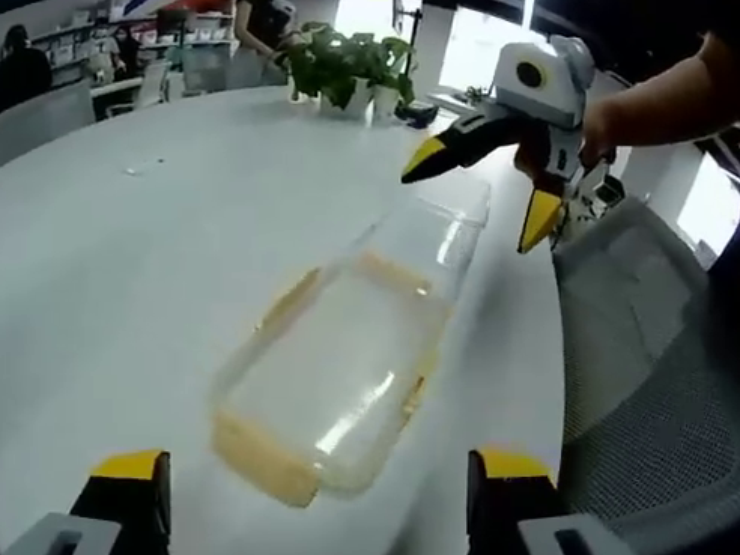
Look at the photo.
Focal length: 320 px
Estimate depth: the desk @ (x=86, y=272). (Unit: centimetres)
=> About 20.2 cm.
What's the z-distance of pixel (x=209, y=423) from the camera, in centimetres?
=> About 14.7 cm.
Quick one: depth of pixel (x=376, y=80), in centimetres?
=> About 76.0 cm.
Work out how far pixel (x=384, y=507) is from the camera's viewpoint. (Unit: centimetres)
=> About 13.4 cm.
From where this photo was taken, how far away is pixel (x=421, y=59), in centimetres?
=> About 450.0 cm.
